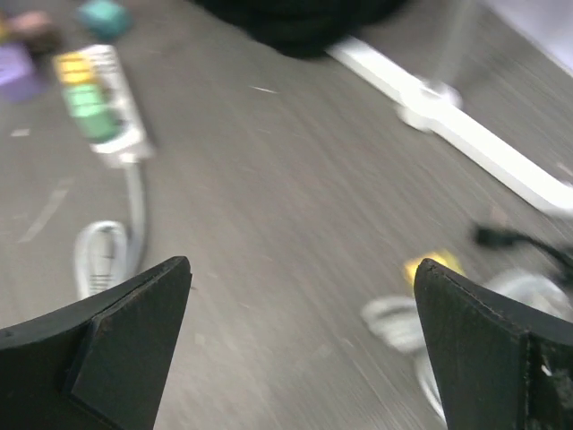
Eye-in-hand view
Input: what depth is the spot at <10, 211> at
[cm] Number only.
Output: 43.1
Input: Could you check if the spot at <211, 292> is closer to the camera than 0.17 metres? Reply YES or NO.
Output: NO
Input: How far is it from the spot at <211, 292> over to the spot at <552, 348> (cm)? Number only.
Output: 34.1
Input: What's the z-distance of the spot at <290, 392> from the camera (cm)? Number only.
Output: 33.6
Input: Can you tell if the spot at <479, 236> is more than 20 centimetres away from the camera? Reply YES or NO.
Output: YES
